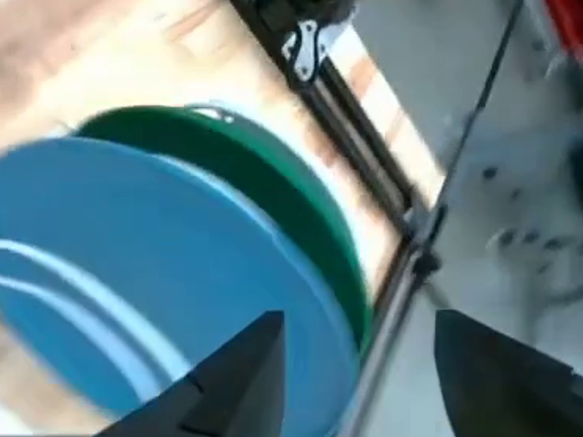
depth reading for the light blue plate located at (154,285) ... 28 cm.
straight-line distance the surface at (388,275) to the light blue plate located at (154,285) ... 50 cm.
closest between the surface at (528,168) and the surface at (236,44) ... The surface at (236,44).
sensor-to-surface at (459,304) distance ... 251 cm.
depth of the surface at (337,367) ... 27 cm.
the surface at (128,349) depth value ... 31 cm.
